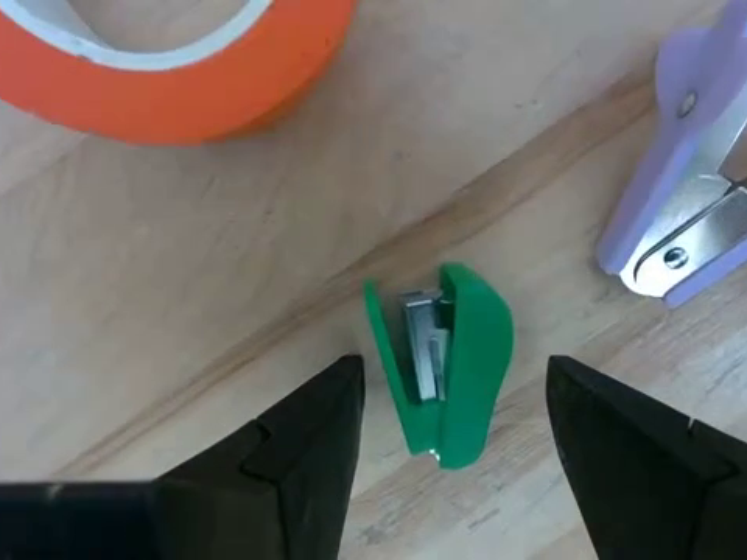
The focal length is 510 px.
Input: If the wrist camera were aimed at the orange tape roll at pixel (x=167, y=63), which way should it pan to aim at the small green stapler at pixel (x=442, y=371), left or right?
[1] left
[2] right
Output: [2]
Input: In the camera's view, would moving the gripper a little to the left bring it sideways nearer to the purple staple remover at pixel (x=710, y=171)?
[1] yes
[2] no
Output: [2]
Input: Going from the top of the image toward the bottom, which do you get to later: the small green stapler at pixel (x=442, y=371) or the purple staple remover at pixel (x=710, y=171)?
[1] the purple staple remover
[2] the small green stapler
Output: [2]
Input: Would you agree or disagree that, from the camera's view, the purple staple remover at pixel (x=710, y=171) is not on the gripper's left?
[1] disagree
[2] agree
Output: [2]
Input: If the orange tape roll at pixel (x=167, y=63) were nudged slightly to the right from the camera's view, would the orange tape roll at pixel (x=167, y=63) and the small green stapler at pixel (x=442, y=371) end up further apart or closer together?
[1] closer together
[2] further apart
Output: [1]
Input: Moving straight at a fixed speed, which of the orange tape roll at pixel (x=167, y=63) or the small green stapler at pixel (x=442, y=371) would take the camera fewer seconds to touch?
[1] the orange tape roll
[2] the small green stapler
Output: [1]
